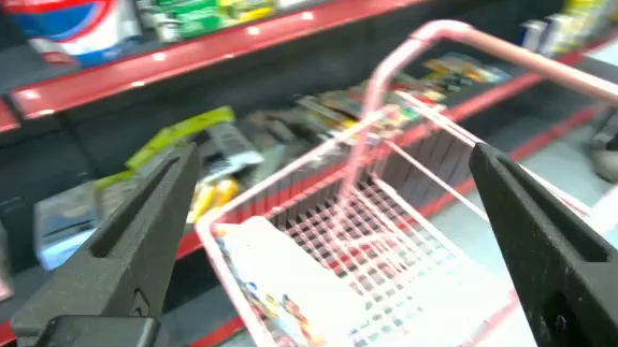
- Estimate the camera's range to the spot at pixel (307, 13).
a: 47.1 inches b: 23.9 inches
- b
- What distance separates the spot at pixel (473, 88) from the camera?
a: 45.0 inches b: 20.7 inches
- a
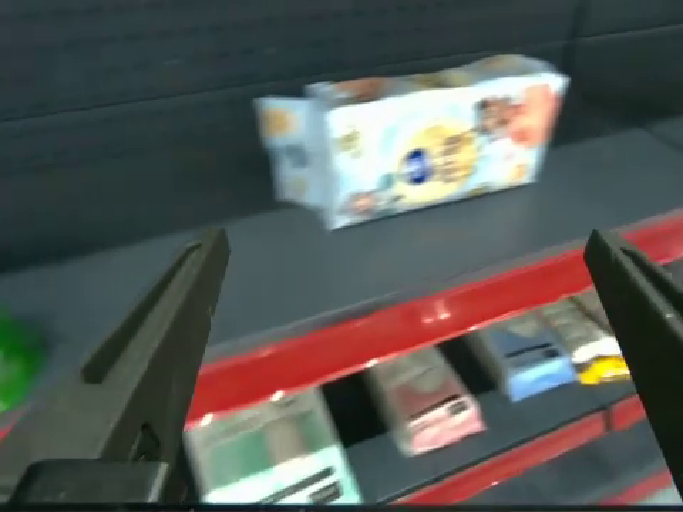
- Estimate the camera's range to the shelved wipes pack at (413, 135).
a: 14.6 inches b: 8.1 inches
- a
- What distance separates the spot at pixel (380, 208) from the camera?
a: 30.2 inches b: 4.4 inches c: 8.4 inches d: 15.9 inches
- d
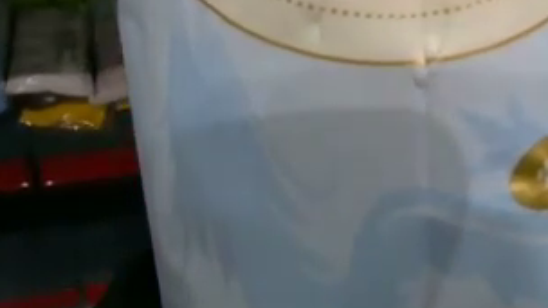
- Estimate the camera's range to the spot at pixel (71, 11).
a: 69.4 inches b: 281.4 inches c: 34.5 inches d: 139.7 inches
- c
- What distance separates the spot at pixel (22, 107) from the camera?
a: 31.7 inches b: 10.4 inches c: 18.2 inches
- a
